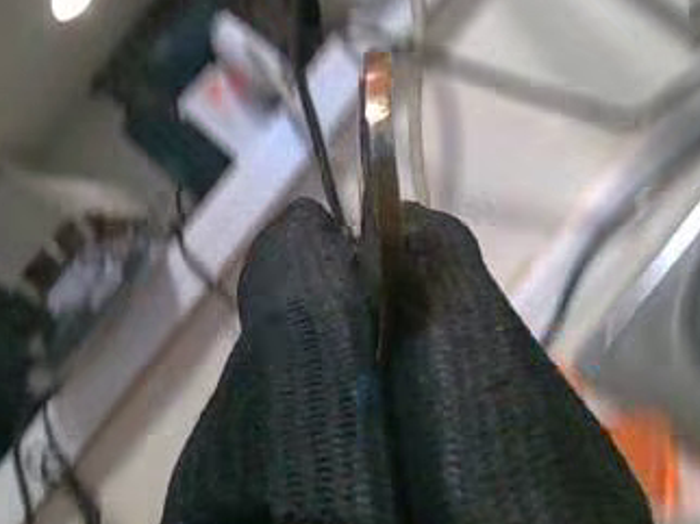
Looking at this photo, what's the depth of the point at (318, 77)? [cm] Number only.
58.2
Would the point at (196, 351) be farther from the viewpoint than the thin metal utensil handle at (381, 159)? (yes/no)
Yes.
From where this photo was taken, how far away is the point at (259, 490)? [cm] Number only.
6.1
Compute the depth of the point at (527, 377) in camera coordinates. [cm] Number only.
6.9
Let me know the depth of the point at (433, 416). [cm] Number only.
6.7
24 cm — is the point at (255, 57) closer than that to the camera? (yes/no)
No.
